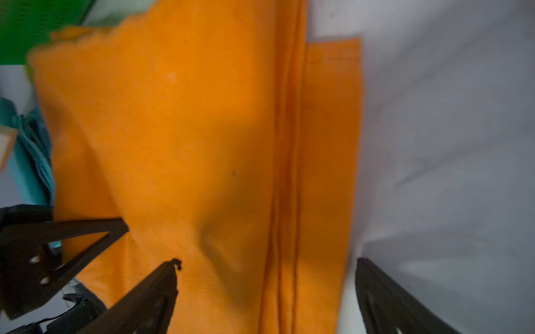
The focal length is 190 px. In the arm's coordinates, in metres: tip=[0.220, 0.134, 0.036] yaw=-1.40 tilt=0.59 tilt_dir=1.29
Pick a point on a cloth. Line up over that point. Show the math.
Cloth: at (203, 115)
Where the gripper would land: (280, 253)
Error right in the picture ≈ -0.033 m
Error up in the picture ≈ 0.072 m
Picture right, in the arm's axes = (cos(yaw), sin(yaw)) = (cos(-1.40), sin(-1.40)) = (0.170, -0.985)
Picture up, in the arm's axes = (-sin(yaw), cos(yaw)) = (0.985, 0.170)
Move = error right · picture right + error up · picture up = -0.033 · (0.170, -0.985) + 0.072 · (0.985, 0.170) = (0.065, 0.045) m
Goal = tip + move = (0.220, 0.134) + (0.065, 0.045) = (0.285, 0.179) m
Distance to move = √(0.065² + 0.045²) = 0.079 m
Already lined up (within 0.02 m)? 0.079 ≥ 0.02, so no
